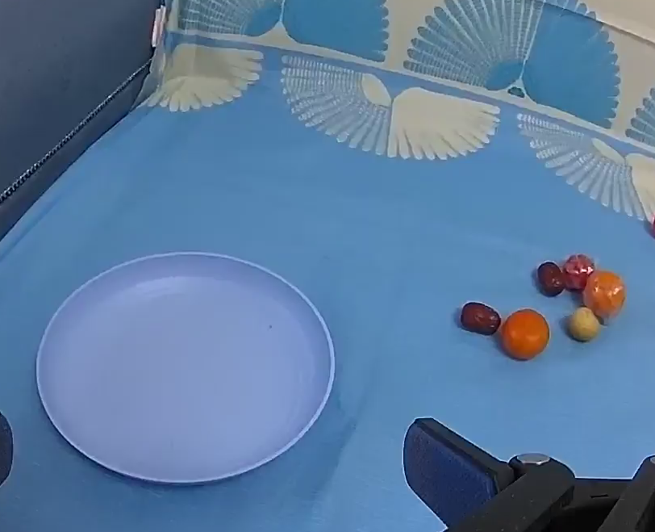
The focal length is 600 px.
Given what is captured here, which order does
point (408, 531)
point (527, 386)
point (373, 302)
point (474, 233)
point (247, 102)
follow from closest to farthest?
point (408, 531), point (527, 386), point (373, 302), point (474, 233), point (247, 102)

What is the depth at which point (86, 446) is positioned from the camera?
1.099 ft

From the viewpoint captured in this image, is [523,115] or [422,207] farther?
[523,115]

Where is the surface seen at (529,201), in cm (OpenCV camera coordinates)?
(21.1, -6.6, 59.9)

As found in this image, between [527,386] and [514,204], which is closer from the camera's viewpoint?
[527,386]

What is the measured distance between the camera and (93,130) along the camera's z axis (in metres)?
0.60

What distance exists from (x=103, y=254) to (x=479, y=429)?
1.073 feet

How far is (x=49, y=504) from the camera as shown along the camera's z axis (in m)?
0.31

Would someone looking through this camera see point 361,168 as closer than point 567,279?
No

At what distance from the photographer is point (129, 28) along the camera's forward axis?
25.19 inches

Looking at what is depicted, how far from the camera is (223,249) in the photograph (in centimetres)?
50.5

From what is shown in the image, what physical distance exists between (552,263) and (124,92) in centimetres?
49.8

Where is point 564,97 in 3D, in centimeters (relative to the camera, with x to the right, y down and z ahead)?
(30.4, -20.7, 69.7)

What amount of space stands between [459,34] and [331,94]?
0.18 m

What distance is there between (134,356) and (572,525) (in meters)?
0.36

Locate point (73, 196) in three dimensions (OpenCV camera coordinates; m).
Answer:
(-0.233, -0.066, 0.519)

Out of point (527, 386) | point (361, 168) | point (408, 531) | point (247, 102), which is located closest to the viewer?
point (408, 531)

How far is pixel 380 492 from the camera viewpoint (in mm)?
351

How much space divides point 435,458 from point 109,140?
22.23 inches

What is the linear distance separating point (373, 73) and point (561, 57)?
0.790ft

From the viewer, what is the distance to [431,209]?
57.5cm

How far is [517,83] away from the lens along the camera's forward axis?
701mm

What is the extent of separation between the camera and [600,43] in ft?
2.14
